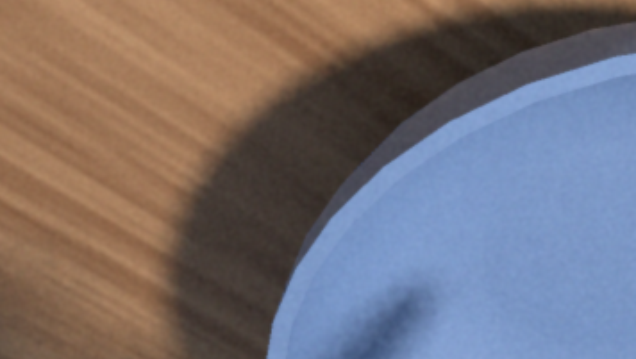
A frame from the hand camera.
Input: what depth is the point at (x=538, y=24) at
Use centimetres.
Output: About 17.3 centimetres.
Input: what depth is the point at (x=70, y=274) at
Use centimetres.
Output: About 20.9 centimetres.
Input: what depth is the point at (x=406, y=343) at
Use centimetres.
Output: About 20.4 centimetres.
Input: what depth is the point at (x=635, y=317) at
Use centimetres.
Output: About 20.6 centimetres.
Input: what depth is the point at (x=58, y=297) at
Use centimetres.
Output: About 21.3 centimetres.
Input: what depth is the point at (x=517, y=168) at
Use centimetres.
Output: About 18.6 centimetres.
